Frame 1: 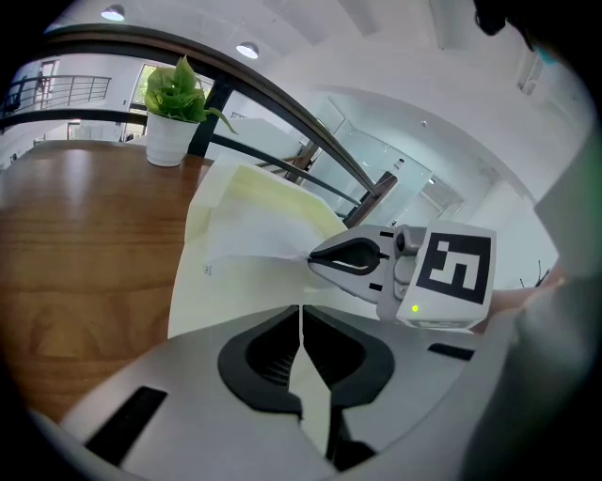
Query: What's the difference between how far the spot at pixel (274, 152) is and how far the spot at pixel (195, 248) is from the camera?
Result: 1.855 metres.
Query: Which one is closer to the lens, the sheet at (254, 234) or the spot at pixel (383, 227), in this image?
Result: The spot at pixel (383, 227).
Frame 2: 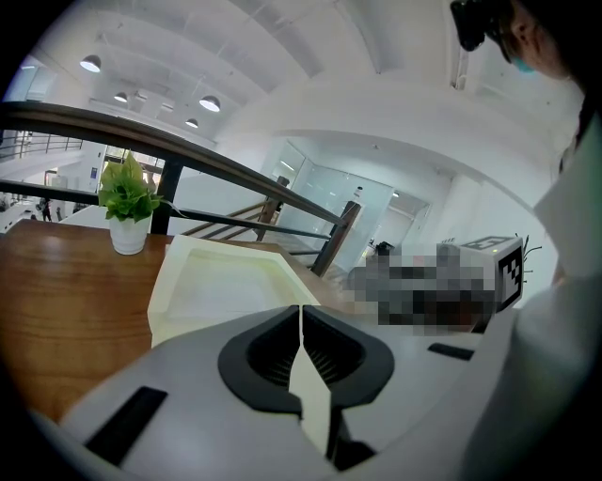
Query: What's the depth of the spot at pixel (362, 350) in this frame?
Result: 0.051 metres.
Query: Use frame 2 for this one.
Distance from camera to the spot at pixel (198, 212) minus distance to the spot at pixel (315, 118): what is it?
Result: -1.562 metres.
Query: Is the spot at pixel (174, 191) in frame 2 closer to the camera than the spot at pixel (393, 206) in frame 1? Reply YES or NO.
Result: YES.
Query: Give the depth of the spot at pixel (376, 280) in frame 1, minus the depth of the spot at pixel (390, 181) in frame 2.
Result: -2.869 metres.
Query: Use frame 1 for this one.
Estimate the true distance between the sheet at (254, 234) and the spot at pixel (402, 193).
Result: 3.713 metres.
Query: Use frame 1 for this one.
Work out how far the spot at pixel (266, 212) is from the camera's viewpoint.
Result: 0.282 metres.
